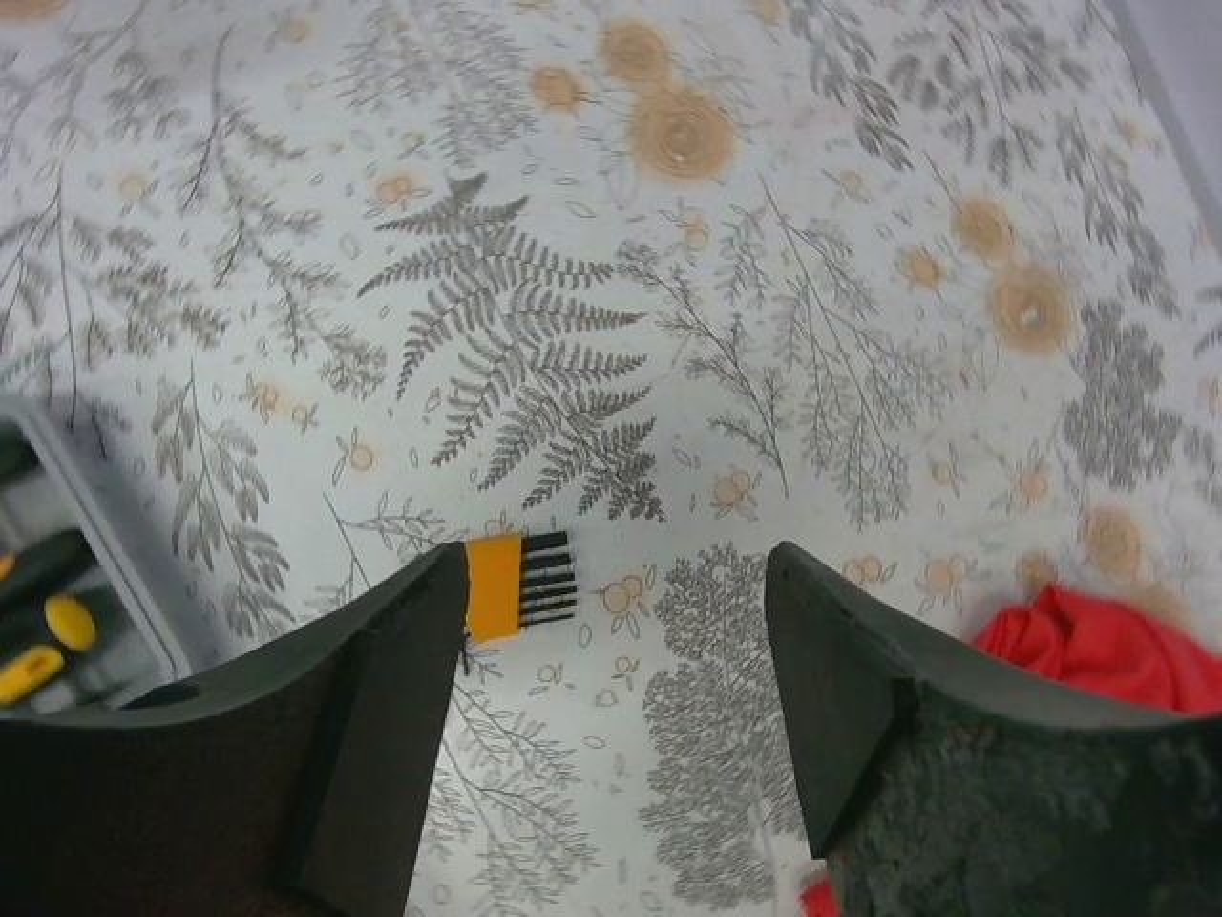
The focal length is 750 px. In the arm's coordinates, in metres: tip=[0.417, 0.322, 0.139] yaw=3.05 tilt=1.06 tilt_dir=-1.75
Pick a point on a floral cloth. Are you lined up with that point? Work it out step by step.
Floral cloth: pixel (375, 281)
Where the gripper would land if lowered straight down: (562, 580)
Offset right in the picture ~ -0.074 m
Offset up in the picture ~ 0.114 m
Picture right, in the arm's axes = (cos(yaw), sin(yaw)) = (cos(3.05), sin(3.05)) = (-0.996, 0.091)
Picture up, in the arm's axes = (-sin(yaw), cos(yaw)) = (-0.091, -0.996)
Move = offset right * picture right + offset up * picture up = -0.074 * (-0.996, 0.091) + 0.114 * (-0.091, -0.996) = (0.063, -0.120) m
New position = tip + move = (0.417, 0.322) + (0.063, -0.120) = (0.480, 0.202) m
Distance to move = sqrt(0.063**2 + (-0.120)**2) = 0.136 m
Lined up (within 0.02 m)? 0.136 >= 0.02, so no
